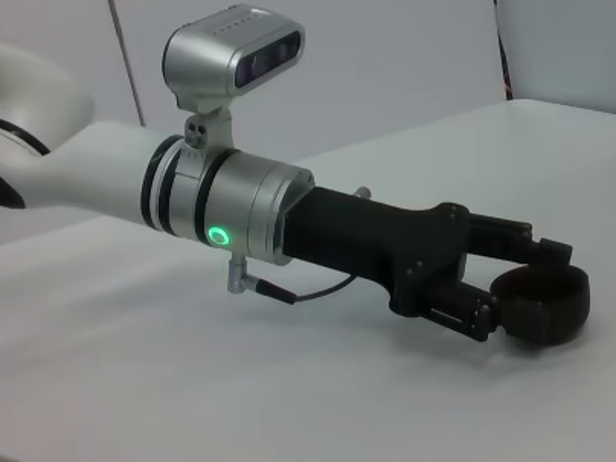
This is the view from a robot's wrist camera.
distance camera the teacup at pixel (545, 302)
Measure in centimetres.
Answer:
approx. 47 centimetres
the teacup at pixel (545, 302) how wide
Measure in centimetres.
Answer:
approx. 5 centimetres
